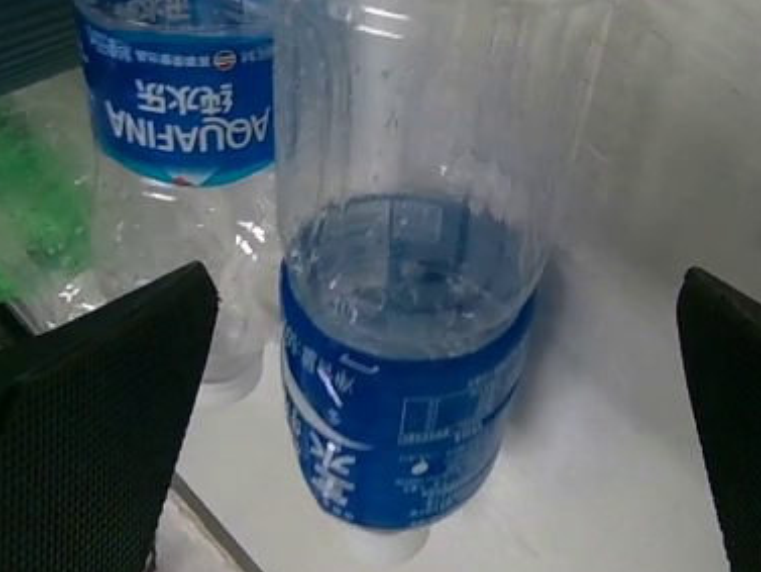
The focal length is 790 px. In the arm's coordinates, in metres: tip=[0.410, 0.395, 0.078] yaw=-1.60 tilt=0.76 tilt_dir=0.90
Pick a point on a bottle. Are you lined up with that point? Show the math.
Bottle: at (390, 306)
Spot straight below the gripper: (597, 174)
Offset right in the picture ≈ -0.021 m
Offset up in the picture ≈ -0.020 m
Picture right, in the arm's axes = (cos(yaw), sin(yaw)) = (cos(-1.60), sin(-1.60)) = (-0.029, -1.000)
Picture up, in the arm's axes = (-sin(yaw), cos(yaw)) = (1.000, -0.029)
Move = offset right × picture right + offset up × picture up = -0.021 × (-0.029, -1.000) + (-0.020) × (1.000, -0.029) = (-0.019, 0.022) m
New position = tip + move = (0.410, 0.395) + (-0.019, 0.022) = (0.391, 0.417) m
Distance to move = √((-0.019)² + 0.022²) = 0.029 m
Lined up (within 0.02 m)? 0.029 ≥ 0.02, so no
